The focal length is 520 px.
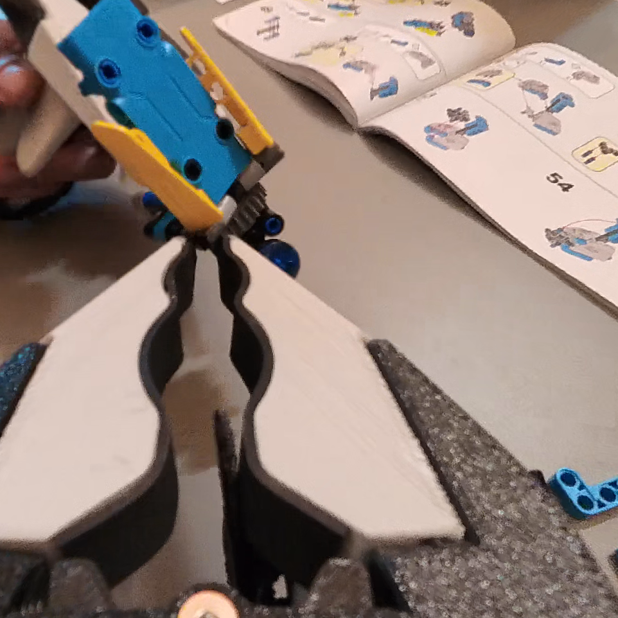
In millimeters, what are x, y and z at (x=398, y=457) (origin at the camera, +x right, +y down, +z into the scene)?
(12, 21, 77)

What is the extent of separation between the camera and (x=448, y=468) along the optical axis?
0.077 m

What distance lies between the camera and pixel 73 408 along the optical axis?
0.249 ft

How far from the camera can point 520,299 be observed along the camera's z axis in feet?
0.817

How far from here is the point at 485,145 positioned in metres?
0.295

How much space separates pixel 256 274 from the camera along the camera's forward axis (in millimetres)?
114

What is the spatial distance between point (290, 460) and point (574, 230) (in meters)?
0.238

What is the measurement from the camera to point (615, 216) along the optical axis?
274 millimetres

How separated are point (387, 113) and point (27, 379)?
0.951 ft

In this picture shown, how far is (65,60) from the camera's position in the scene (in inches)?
5.76

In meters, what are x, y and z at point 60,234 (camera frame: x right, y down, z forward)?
(-0.143, -0.043, 0.272)

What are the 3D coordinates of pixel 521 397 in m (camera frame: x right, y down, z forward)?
(0.079, 0.034, 0.221)

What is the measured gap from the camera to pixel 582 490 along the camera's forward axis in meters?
0.194

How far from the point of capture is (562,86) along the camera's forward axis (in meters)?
0.320
